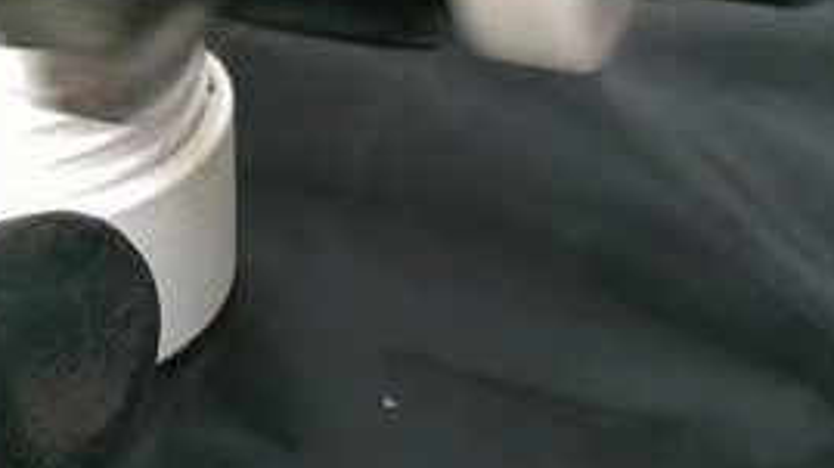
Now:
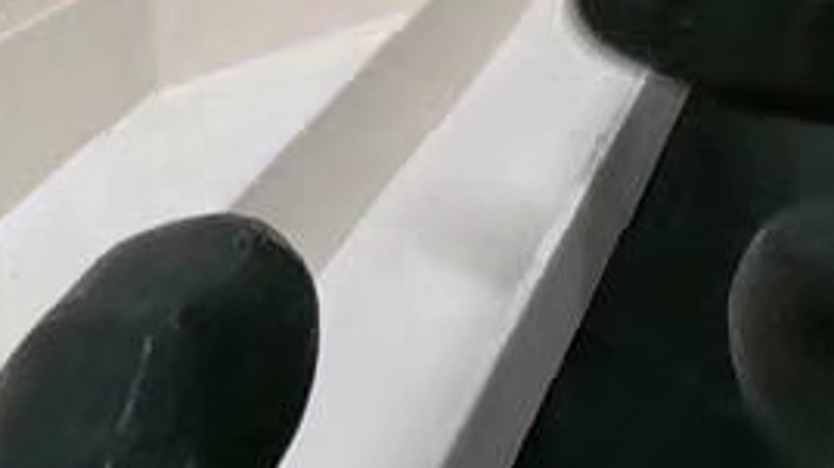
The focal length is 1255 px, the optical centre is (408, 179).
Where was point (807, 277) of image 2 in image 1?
on the gripper
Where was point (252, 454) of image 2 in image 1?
on the gripper
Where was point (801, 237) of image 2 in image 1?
on the gripper
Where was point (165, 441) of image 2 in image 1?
on the gripper
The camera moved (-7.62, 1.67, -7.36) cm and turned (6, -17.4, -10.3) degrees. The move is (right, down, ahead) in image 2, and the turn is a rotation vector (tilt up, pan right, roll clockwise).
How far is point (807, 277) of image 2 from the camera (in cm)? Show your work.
In image 1: it moves with the camera, so can't triangulate
Estimated depth ≈ 9.0 cm
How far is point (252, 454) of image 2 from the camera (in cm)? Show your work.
In image 1: it moves with the camera, so can't triangulate
Estimated depth ≈ 8.7 cm
